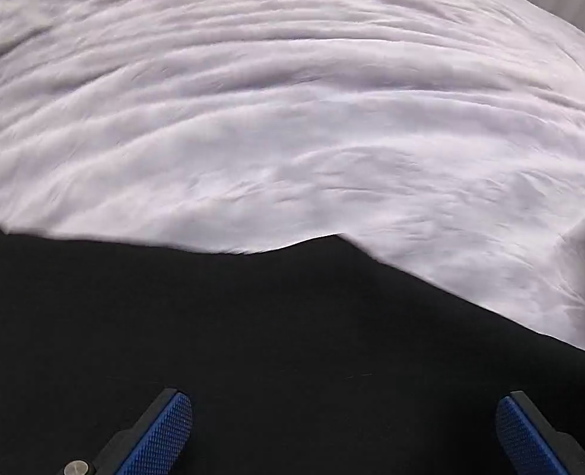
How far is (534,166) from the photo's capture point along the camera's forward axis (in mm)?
312

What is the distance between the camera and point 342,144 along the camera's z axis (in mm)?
300

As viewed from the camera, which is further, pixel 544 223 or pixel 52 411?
pixel 544 223

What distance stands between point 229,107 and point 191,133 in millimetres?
48

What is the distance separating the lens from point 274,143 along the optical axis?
0.293 meters

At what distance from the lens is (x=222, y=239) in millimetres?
230

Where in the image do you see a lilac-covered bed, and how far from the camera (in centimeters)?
(339,120), 31.7 centimeters

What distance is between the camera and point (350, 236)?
9.57 inches

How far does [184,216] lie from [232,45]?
0.239m

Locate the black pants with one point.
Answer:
[250, 357]

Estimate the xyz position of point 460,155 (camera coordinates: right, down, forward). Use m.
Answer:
(0.153, -0.081, 0.311)

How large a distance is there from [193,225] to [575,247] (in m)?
0.319

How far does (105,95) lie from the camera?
0.310 metres

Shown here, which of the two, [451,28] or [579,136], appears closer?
[579,136]

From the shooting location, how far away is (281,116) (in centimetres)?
31.0

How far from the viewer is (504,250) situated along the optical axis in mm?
249

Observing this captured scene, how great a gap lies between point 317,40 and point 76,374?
16.21 inches

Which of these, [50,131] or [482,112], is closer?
[50,131]

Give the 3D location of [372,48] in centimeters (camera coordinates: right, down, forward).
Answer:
(8.9, -23.3, 39.6)
